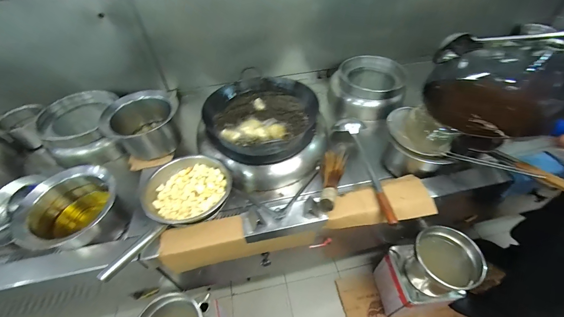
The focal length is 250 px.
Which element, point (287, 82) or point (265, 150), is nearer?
point (265, 150)

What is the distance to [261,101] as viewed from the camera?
3.501 feet

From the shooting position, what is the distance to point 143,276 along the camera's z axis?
160.1cm

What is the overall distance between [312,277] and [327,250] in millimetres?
185

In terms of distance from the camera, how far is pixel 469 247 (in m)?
0.978

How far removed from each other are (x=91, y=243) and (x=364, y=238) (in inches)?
53.89

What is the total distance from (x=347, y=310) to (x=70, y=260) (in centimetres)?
129.6

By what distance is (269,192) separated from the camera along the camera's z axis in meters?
0.957

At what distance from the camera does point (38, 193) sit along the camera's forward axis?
2.697 feet

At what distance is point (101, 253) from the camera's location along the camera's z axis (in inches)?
32.67

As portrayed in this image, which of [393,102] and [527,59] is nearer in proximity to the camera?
[527,59]

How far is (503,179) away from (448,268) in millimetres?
406

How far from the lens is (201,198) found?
85.9 cm

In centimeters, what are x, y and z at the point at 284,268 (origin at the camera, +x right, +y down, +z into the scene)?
(1.4, 65.0, 147.2)

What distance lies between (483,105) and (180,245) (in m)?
1.171

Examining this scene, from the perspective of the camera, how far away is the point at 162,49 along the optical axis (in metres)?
1.362

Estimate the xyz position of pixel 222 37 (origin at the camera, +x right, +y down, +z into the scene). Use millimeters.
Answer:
(-365, -742, 1526)

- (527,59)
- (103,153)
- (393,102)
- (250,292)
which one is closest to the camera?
(527,59)

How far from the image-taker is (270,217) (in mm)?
807

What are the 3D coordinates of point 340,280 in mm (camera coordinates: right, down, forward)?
(345, 719, 1470)

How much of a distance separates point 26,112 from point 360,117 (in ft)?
5.460

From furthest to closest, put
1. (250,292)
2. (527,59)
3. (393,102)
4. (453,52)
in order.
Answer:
(250,292)
(393,102)
(453,52)
(527,59)

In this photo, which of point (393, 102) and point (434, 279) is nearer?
point (434, 279)
